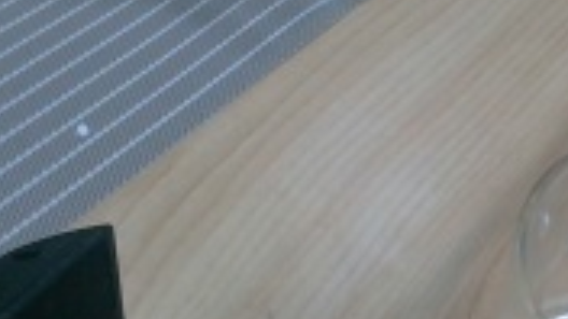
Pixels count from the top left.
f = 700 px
For the spot at pixel (x=514, y=40) and the spot at pixel (x=275, y=188), whose distance to the camera is larger?
[1] the spot at pixel (x=275, y=188)
[2] the spot at pixel (x=514, y=40)
Answer: 2
For the spot at pixel (x=298, y=272) and the spot at pixel (x=479, y=91), whose distance to the camera is larger?
[1] the spot at pixel (x=479, y=91)
[2] the spot at pixel (x=298, y=272)
Answer: 1
For the spot at pixel (x=198, y=211) and the spot at pixel (x=563, y=24), whose distance to the camera is larger?
[1] the spot at pixel (x=198, y=211)
[2] the spot at pixel (x=563, y=24)
Answer: 2
Tell me if the spot at pixel (x=263, y=162) is beyond 0.37 metres from the camera.
[1] No
[2] Yes
Answer: 1
Say how far the spot at pixel (x=479, y=91) is from the spot at pixel (x=263, y=162).
[1] 0.034 metres
[2] 0.094 metres
[3] 0.057 metres
Answer: 2
